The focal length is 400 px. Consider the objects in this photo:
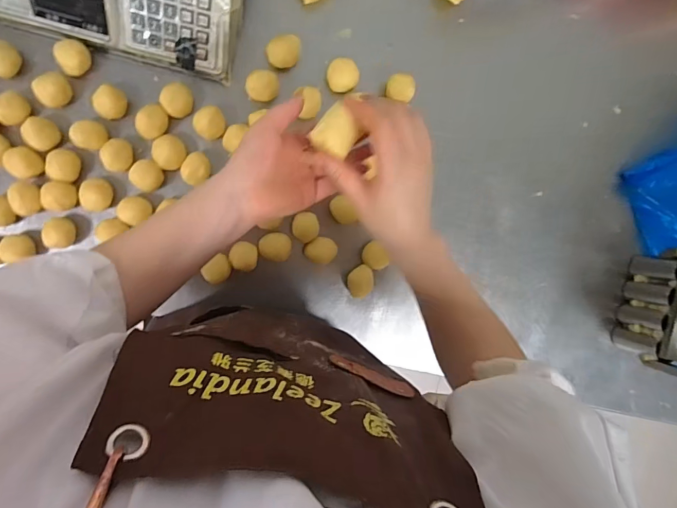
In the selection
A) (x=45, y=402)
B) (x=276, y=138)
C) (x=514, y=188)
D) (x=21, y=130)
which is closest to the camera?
(x=45, y=402)

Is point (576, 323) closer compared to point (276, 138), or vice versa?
point (276, 138)

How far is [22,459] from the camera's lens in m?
0.188

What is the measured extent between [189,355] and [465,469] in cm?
19.2

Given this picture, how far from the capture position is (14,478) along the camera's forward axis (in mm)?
177

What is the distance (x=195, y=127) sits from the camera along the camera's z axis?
53.0 cm

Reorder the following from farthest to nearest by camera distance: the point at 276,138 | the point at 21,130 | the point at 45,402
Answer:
the point at 21,130 > the point at 276,138 > the point at 45,402

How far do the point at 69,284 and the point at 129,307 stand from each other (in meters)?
0.051

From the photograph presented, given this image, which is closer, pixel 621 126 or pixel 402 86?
pixel 402 86

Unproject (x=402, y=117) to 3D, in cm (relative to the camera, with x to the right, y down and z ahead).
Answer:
(5.2, -11.8, 35.5)

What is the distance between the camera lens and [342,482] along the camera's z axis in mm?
223

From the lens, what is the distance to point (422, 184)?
378 millimetres

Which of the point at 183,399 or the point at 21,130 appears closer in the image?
the point at 183,399

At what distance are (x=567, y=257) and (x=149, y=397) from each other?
0.678m

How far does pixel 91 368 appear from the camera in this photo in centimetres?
26.6

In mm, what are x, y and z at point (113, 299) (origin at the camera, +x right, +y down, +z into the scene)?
(-188, 38, 313)

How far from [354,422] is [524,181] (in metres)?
0.524

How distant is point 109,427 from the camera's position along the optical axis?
0.205 m

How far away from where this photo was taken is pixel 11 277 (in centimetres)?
28.0

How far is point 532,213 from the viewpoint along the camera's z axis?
2.203 feet

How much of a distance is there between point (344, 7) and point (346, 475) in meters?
0.579

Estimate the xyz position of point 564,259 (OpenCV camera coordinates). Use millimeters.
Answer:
(359, 9, 700)

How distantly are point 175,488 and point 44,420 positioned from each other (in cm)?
9.5
